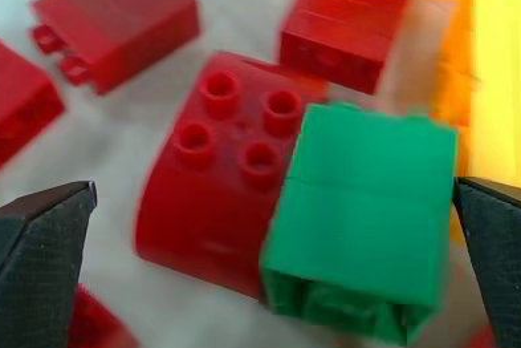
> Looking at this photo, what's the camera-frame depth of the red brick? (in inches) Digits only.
4
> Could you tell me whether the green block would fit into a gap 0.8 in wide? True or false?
False.
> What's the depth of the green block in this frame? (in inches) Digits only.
4
